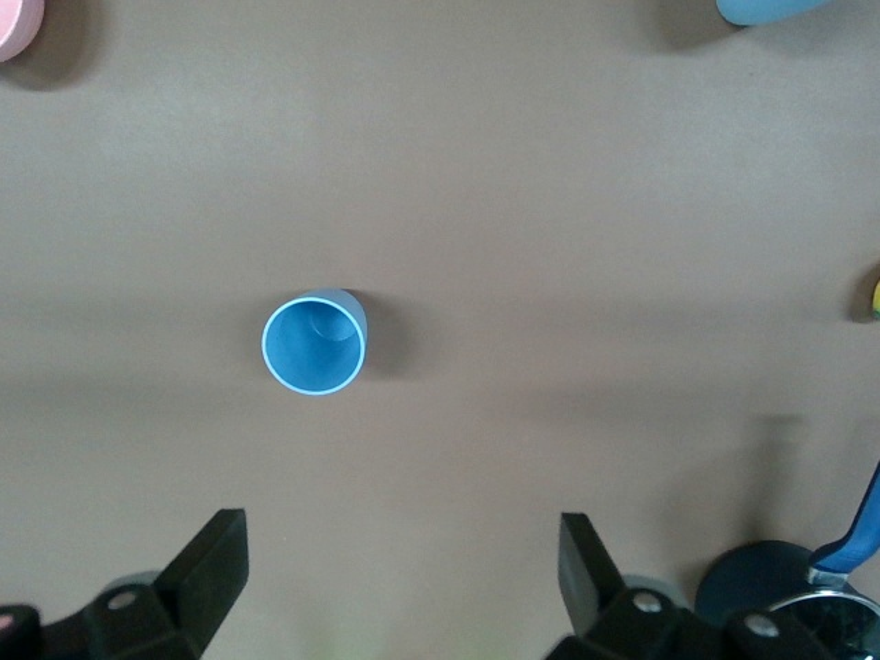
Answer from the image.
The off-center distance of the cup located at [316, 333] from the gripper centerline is 11 cm to the left.
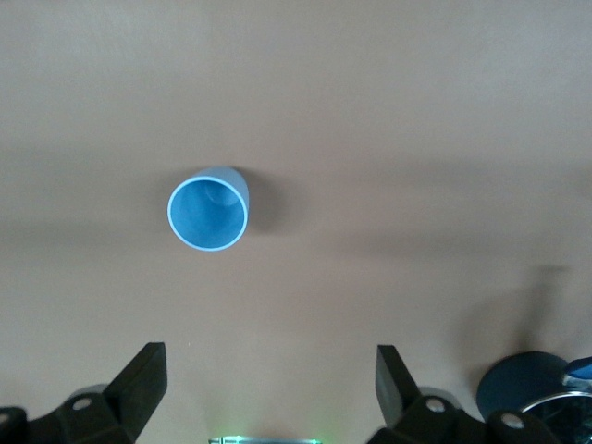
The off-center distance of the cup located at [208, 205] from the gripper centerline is 10 cm to the left.
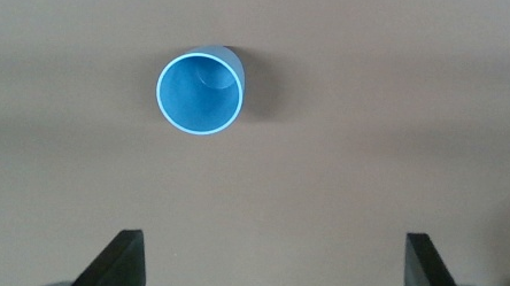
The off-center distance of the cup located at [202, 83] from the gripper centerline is 11 cm to the left.
